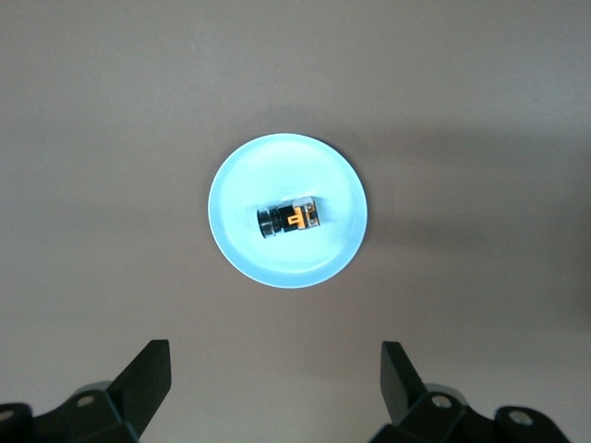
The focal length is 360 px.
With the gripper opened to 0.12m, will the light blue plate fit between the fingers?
no
